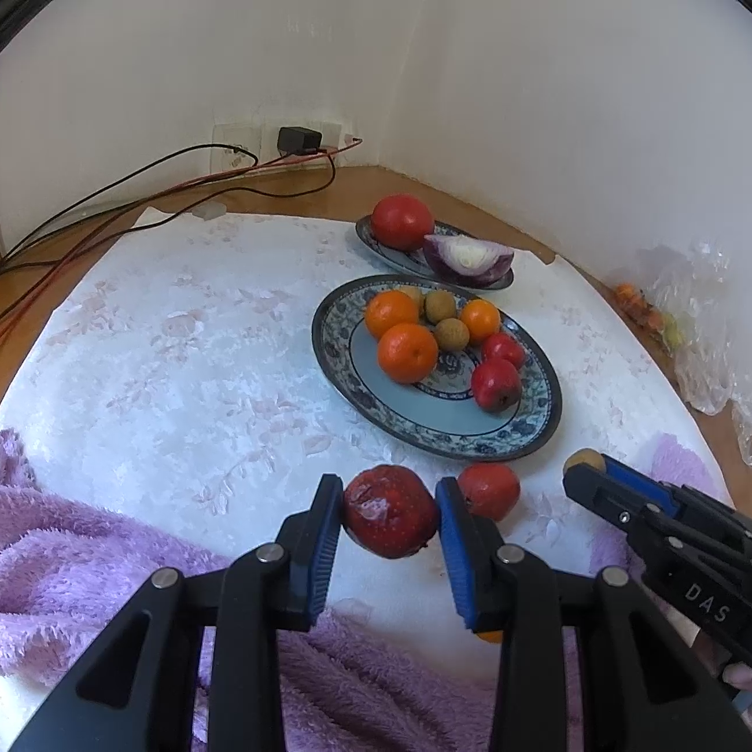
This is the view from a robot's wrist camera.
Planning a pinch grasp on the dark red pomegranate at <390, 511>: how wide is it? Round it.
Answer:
3 cm.
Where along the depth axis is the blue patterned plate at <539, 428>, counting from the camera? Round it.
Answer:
21 cm.
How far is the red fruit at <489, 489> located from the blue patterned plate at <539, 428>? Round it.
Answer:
8 cm.
